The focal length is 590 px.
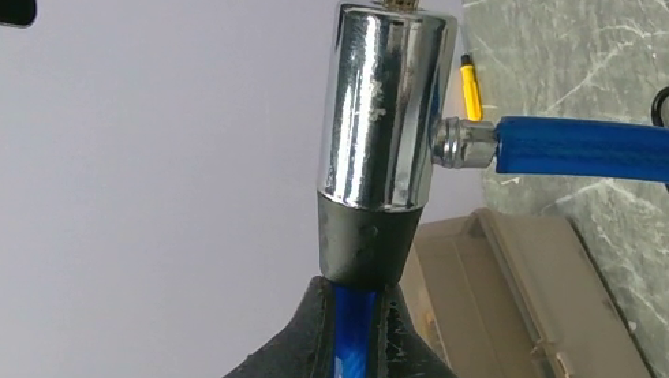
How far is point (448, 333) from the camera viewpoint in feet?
1.725

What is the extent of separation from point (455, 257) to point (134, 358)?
1.288 ft

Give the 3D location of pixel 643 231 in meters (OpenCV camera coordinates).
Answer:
(0.295, 0.040, 0.535)

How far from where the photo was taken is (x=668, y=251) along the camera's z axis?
0.505 metres

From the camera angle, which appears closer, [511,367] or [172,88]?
[511,367]

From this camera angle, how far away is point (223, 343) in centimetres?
72.4

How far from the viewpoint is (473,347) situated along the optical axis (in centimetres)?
52.0

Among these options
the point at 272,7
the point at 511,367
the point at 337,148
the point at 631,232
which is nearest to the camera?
the point at 337,148

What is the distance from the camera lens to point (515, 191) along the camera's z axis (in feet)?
2.466

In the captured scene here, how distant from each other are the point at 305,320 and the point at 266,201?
656mm

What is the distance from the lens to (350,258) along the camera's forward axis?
0.127 m

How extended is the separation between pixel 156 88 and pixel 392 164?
0.678 metres

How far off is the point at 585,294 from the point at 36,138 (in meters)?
0.627

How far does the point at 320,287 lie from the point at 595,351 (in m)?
0.475

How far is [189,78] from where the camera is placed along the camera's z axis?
76.1cm

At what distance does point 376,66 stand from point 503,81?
27.64 inches

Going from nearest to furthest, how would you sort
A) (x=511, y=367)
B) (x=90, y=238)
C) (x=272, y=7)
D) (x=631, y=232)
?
(x=511, y=367) < (x=631, y=232) < (x=90, y=238) < (x=272, y=7)

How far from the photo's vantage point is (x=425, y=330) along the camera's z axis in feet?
1.787

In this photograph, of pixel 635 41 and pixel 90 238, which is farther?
pixel 90 238

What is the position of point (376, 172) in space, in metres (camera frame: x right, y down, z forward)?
(0.009, -0.003, 0.120)

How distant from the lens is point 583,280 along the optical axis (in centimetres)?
57.7

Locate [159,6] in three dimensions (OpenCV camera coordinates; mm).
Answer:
(-215, -225, 764)

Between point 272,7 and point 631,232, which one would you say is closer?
point 631,232
